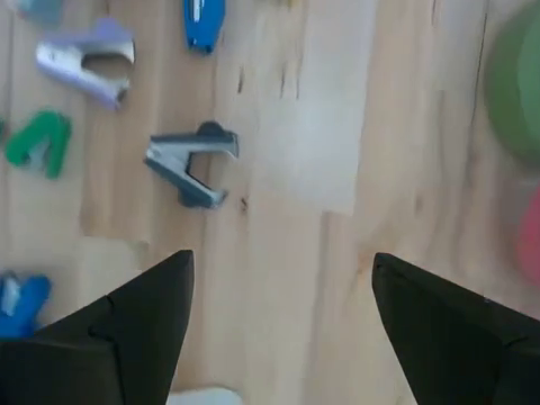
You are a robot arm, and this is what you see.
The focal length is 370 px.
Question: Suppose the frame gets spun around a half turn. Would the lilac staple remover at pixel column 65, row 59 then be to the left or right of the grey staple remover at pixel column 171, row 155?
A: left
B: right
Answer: B

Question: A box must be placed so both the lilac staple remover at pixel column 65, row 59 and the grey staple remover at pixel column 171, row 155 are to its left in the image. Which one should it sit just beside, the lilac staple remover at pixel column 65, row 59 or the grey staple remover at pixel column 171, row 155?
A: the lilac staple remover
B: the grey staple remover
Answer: B

